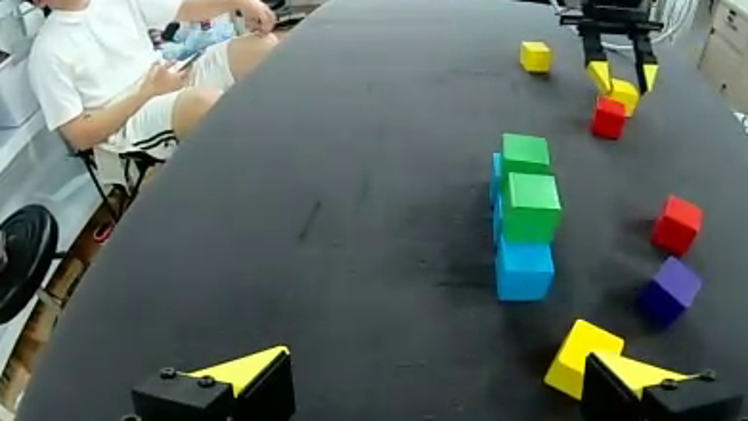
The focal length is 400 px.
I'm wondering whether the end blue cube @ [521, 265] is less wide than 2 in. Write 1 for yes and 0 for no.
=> 1
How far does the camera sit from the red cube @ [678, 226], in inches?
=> 10.4 in
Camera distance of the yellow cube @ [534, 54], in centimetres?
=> 46.9 cm
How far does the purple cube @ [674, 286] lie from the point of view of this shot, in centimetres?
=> 22.0 cm
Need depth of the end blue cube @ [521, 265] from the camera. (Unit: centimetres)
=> 23.1 cm
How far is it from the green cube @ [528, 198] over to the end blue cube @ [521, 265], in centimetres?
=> 3.9 cm
